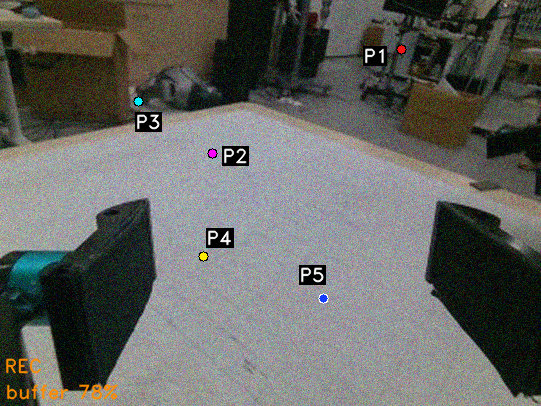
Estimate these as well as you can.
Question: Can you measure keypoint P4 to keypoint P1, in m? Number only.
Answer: 4.23

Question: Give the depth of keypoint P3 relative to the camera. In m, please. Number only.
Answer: 2.51

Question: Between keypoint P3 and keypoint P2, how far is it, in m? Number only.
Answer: 2.31

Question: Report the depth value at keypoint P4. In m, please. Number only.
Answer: 0.28

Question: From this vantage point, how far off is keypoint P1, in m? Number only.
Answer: 3.90

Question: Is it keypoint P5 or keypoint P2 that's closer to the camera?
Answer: keypoint P5

